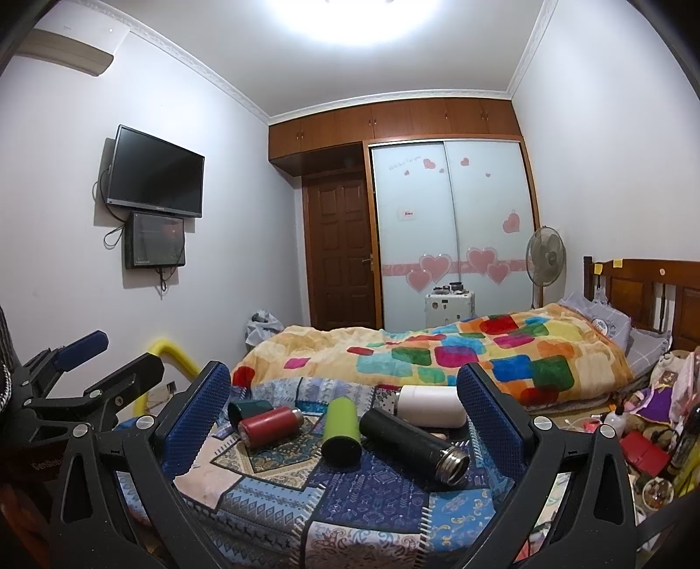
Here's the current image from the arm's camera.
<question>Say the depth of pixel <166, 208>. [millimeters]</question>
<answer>1231 millimeters.</answer>
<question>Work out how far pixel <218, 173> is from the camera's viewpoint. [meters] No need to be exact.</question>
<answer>1.78 meters.</answer>
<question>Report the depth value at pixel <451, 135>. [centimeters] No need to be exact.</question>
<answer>201 centimeters.</answer>
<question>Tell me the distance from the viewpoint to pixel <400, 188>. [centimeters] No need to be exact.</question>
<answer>224 centimeters.</answer>
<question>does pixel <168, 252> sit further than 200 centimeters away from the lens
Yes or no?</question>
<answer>No.</answer>
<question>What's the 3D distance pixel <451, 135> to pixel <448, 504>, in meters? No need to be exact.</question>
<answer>2.58 meters.</answer>
